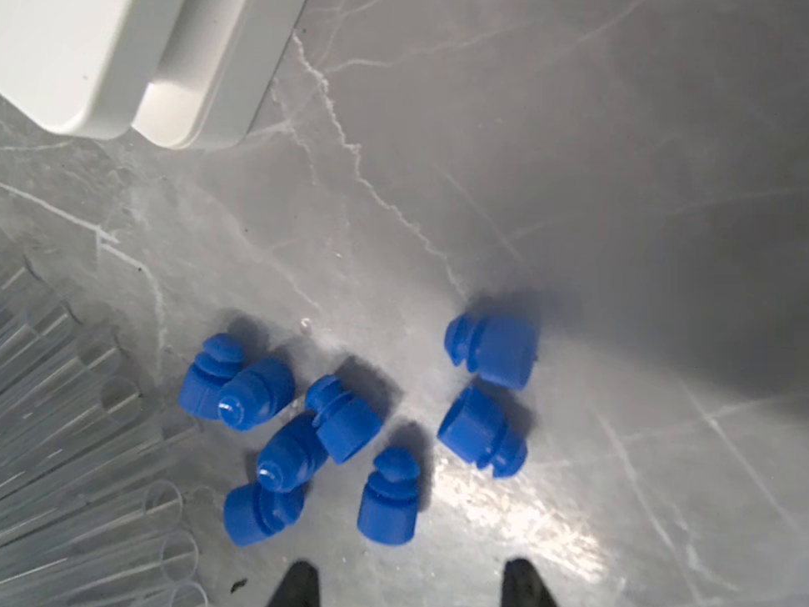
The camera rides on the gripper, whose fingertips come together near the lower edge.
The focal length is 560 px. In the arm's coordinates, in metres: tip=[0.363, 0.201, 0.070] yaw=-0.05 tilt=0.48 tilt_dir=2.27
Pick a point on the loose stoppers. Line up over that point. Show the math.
Loose stoppers: at (320, 428)
Where the gripper would land: (469, 452)
Gap right in the picture ~ -0.037 m
Gap up in the picture ~ 0.007 m
Picture right, in the arm's axes = (cos(yaw), sin(yaw)) = (cos(-0.05), sin(-0.05)) = (0.999, -0.050)
Picture up, in the arm's axes = (-sin(yaw), cos(yaw)) = (0.050, 0.999)
Move = gap right * picture right + gap up * picture up = -0.037 * (0.999, -0.050) + 0.007 * (0.050, 0.999) = (-0.037, 0.009) m
New position = tip + move = (0.363, 0.201) + (-0.037, 0.009) = (0.326, 0.210) m
Distance to move = sqrt((-0.037)**2 + 0.009**2) = 0.038 m
Lined up before the move (within 0.02 m)? 0.038 >= 0.02, so no
